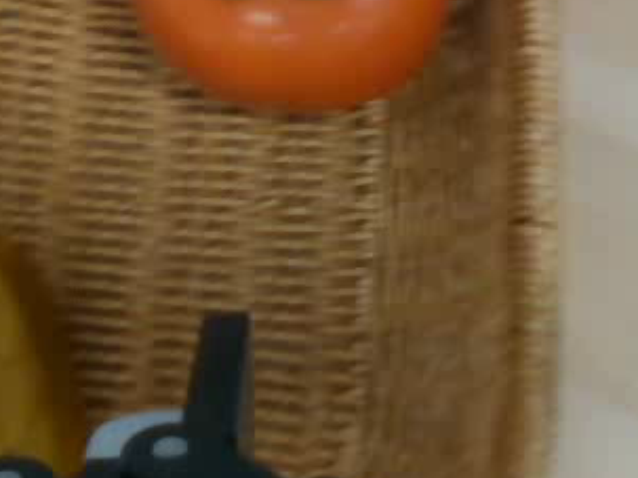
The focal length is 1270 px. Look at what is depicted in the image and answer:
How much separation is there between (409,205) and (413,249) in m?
0.01

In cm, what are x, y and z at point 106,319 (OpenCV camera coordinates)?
(-6.1, 2.3, 36.9)

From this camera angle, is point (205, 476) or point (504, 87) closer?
point (205, 476)

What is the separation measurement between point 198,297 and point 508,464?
0.405ft

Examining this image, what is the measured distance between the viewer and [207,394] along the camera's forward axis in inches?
5.86

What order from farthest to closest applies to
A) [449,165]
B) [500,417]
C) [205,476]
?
[449,165], [500,417], [205,476]

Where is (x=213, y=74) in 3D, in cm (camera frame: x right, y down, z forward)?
(-2.7, -4.3, 33.1)

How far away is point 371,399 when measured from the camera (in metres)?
0.35

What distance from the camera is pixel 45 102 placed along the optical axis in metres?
0.39

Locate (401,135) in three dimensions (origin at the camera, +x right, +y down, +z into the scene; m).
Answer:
(0.024, -0.030, 0.367)

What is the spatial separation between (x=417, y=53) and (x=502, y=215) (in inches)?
2.06

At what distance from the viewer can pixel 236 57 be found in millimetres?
323

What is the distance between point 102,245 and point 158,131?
0.04m

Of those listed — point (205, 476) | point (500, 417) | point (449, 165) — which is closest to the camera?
point (205, 476)

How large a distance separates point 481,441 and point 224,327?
0.493ft

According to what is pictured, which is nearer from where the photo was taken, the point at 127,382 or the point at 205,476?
the point at 205,476

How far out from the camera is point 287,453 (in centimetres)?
35.4

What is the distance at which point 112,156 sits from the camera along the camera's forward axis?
0.38m

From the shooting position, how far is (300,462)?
0.35 meters

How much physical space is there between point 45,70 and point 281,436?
0.442 ft

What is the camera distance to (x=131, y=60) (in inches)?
15.23

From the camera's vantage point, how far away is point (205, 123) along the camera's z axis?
38.0 cm

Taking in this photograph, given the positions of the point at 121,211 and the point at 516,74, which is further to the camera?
the point at 121,211
